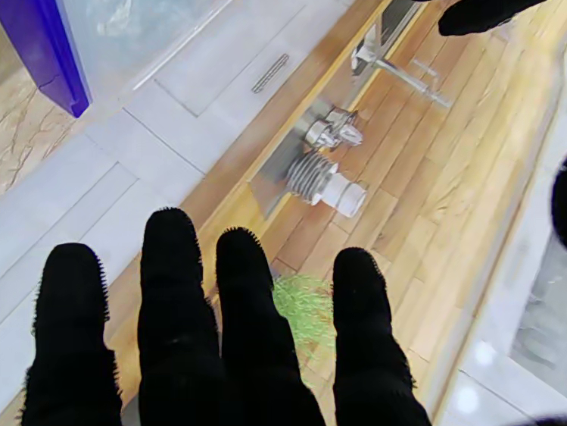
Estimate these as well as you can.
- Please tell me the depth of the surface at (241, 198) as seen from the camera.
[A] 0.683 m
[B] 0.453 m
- B
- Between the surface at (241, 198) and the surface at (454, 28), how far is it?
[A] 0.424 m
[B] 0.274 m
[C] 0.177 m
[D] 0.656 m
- B
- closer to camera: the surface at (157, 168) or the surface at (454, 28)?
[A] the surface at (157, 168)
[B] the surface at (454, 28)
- B
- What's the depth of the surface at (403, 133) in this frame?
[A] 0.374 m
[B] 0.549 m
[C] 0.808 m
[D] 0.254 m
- B
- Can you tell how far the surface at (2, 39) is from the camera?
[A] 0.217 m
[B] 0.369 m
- A
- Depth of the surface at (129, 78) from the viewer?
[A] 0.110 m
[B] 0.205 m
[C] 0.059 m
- B
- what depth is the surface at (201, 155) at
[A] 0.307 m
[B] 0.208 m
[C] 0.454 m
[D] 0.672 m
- C
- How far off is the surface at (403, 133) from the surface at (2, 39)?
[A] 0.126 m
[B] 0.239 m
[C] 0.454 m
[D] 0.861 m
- C
